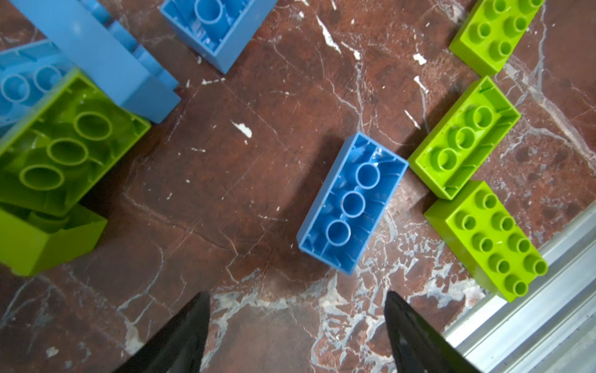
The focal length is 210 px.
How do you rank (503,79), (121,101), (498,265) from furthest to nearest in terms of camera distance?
1. (503,79)
2. (498,265)
3. (121,101)

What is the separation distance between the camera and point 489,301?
14.2 cm

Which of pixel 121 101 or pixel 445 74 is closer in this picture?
pixel 121 101

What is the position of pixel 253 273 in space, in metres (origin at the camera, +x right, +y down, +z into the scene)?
(-0.027, 0.051, 0.130)

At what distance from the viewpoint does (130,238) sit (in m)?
0.123

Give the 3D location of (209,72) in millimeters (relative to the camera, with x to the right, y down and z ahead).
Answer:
(-51, -62, 122)

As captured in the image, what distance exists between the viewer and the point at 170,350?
0.219 ft

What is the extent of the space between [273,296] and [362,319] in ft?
0.197

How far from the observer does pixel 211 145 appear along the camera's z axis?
12.4 centimetres

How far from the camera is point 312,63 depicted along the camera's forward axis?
0.416 feet

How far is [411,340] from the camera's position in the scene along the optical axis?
72 mm

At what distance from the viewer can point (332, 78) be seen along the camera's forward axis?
5.04 inches

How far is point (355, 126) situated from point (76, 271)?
0.184 meters

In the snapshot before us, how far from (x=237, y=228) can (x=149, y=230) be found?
0.169 ft

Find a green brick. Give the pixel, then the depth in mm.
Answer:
(464, 139), 129 mm

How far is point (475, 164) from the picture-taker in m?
0.124

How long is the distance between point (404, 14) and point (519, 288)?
0.167 metres
